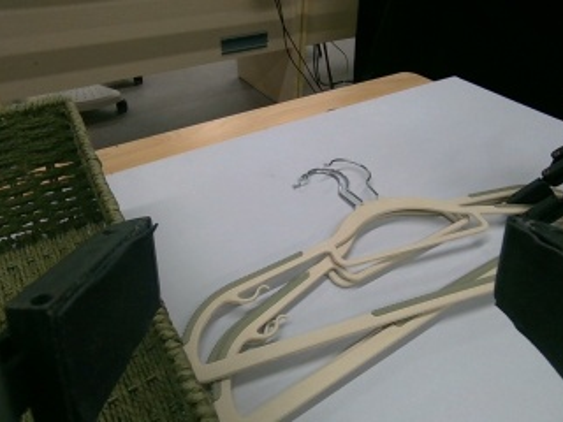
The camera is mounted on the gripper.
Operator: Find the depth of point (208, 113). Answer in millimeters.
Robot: 1865 mm
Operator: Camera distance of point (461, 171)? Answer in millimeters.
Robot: 444 mm
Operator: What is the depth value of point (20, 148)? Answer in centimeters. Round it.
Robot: 30 cm
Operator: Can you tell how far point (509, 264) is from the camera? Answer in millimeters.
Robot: 89 mm
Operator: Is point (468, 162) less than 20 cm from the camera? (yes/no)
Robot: No
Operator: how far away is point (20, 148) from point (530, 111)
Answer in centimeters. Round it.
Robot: 65 cm
